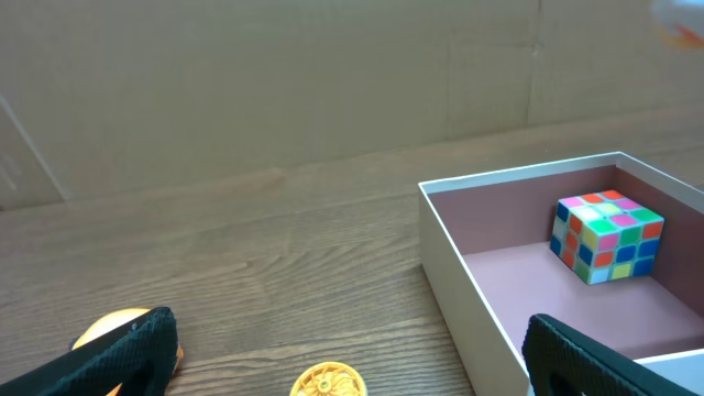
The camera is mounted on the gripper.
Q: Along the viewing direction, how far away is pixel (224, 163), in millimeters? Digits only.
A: 596
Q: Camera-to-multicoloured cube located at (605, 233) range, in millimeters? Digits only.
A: 281
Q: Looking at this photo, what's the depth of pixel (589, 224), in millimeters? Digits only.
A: 292
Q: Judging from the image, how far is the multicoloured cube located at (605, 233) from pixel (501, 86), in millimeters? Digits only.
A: 377
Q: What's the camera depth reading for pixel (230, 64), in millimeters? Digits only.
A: 521
